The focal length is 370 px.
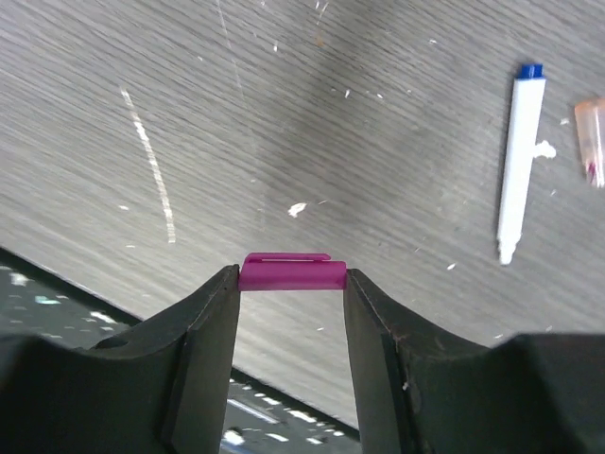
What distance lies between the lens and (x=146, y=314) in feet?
0.743

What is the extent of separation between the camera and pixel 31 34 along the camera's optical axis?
0.165m

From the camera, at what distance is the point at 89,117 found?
0.177 meters

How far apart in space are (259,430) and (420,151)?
21.2 cm

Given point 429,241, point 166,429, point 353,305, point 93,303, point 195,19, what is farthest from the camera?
point 93,303

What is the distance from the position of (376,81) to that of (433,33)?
0.086 feet

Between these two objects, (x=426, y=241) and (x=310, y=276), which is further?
(x=426, y=241)

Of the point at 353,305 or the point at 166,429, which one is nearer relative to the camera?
the point at 166,429

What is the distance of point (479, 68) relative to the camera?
14.2 cm

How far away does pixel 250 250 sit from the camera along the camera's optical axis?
0.194 metres

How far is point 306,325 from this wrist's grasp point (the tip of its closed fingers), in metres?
0.070

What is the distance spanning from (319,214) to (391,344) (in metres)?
0.107

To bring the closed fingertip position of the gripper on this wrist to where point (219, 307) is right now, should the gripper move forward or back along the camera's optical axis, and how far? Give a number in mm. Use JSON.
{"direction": "back", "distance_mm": 42}

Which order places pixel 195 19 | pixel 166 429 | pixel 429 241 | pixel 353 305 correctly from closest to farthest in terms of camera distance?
pixel 166 429, pixel 353 305, pixel 195 19, pixel 429 241

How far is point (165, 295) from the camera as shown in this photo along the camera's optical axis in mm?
217

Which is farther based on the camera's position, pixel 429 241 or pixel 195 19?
pixel 429 241

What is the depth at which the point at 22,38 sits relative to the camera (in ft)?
0.545

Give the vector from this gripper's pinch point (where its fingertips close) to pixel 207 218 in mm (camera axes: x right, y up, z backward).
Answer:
(-44, 25, -41)

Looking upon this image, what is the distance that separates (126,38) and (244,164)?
73mm

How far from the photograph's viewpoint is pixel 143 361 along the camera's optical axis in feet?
0.184

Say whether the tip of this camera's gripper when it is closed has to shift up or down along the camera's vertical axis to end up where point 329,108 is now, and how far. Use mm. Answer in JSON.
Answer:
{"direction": "up", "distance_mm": 70}

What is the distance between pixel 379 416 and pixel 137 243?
16.4 centimetres

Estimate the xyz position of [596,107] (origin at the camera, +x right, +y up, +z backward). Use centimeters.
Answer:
(11.4, 4.7, -14.0)

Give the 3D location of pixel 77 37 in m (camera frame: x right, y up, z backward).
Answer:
(-0.097, 0.085, -0.162)

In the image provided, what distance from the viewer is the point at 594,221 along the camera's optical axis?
0.159 meters

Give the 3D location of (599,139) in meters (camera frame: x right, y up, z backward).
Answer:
(0.118, 0.036, -0.143)

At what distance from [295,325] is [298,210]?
0.232 feet
